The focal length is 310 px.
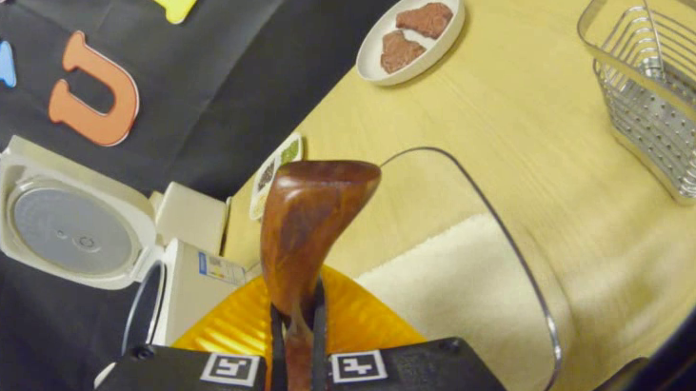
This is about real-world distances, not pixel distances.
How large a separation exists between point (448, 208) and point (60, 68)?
89.3 centimetres

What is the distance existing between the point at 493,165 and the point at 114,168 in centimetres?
86.8

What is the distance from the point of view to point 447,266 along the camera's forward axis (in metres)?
0.233

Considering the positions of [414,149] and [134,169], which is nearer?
[414,149]

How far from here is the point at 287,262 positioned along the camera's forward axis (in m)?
0.089

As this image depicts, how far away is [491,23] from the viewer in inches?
11.69

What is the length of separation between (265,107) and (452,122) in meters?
0.471

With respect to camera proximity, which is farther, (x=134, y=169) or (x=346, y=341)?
(x=134, y=169)

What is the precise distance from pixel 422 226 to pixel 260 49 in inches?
20.32

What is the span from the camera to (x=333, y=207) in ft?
0.265

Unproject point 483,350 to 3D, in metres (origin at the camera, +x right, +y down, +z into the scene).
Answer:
(0.097, 0.123, 0.168)

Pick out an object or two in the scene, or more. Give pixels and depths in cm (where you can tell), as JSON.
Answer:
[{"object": "clear tray", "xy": [468, 289]}, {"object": "brown wooden spoon", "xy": [309, 224], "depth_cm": 8.2}, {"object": "wire basket holder", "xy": [666, 81]}, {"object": "small sectioned dish", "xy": [268, 168]}, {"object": "cooker", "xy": [186, 276], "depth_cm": 25.0}]

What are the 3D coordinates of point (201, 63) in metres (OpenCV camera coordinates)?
(-0.308, -0.317, 0.541)

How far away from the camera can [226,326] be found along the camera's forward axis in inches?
3.46

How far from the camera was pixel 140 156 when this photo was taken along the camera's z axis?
65.7cm

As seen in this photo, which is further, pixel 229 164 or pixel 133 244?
pixel 229 164

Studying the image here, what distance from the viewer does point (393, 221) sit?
1.014 feet

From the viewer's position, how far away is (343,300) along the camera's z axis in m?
0.110
